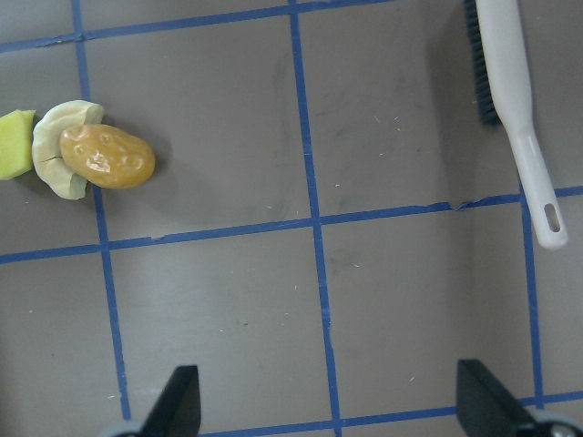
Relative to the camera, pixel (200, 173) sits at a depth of 478 mm.
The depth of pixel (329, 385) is 490 mm.
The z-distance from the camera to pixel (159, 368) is 491 mm.
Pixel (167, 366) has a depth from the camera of 491 mm.
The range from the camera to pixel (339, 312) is 485 mm.
